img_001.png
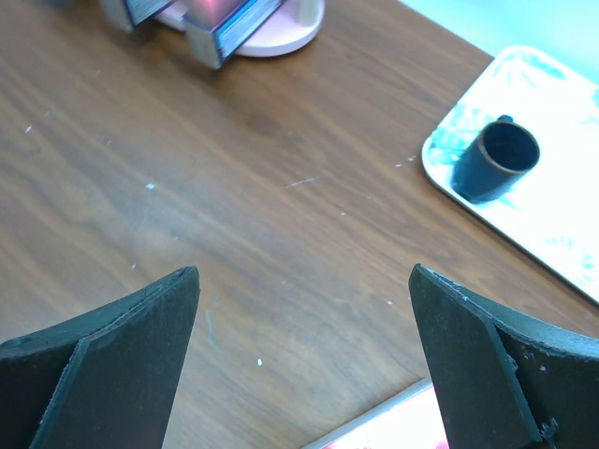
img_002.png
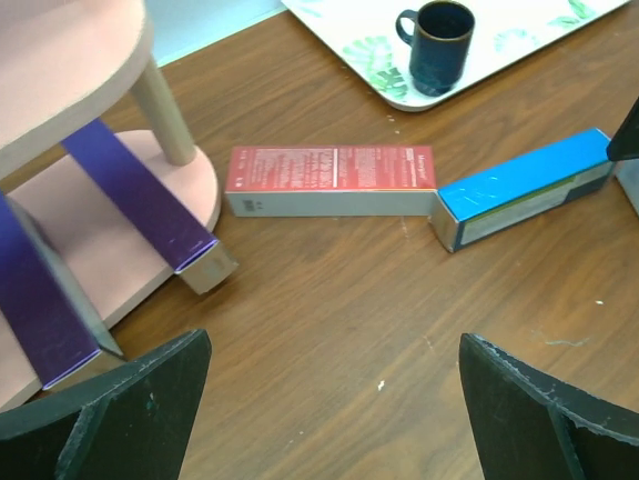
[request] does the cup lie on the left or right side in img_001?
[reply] right
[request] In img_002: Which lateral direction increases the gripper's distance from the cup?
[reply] left
